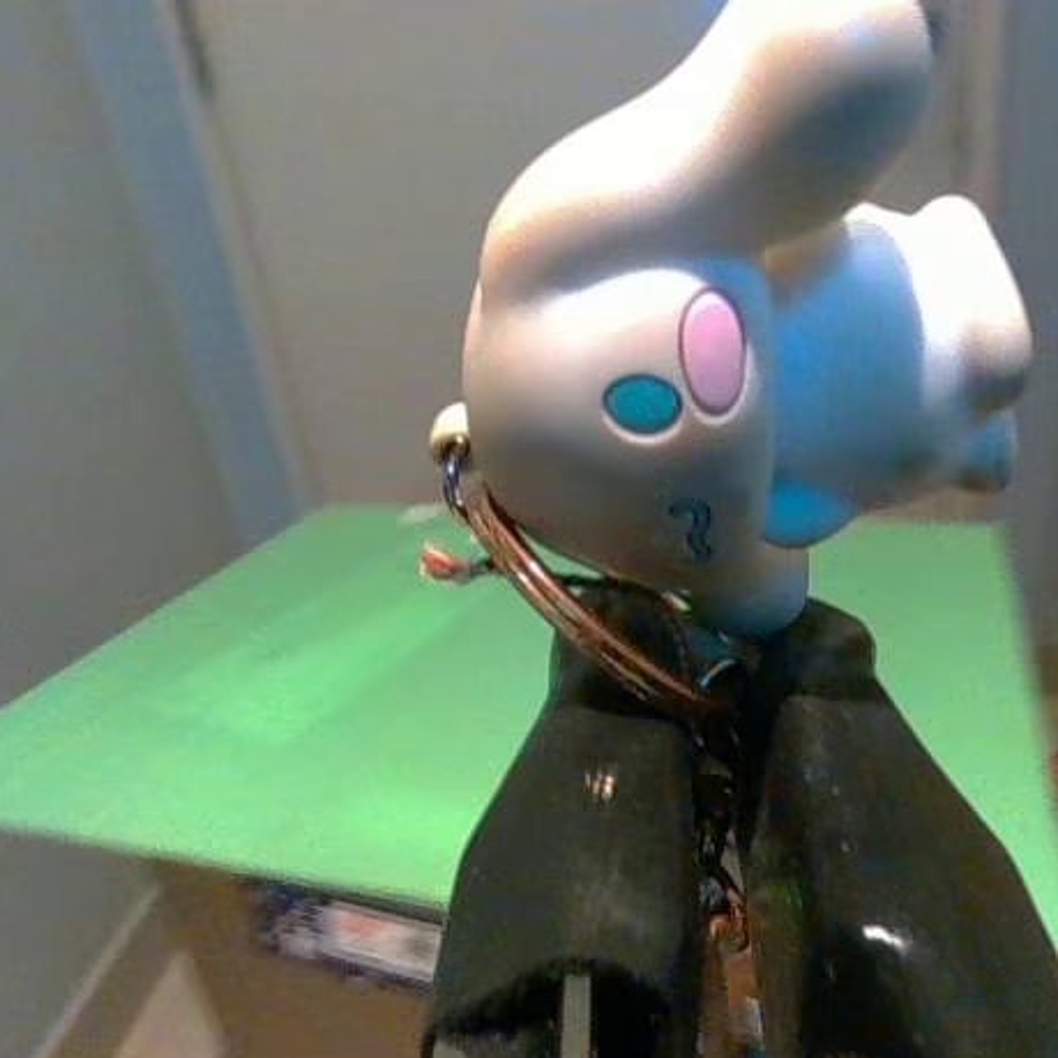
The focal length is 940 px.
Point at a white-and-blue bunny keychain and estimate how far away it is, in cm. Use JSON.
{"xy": [734, 346], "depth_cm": 7.3}
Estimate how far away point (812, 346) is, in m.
0.079
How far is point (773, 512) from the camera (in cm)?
8.2
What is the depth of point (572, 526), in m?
0.077
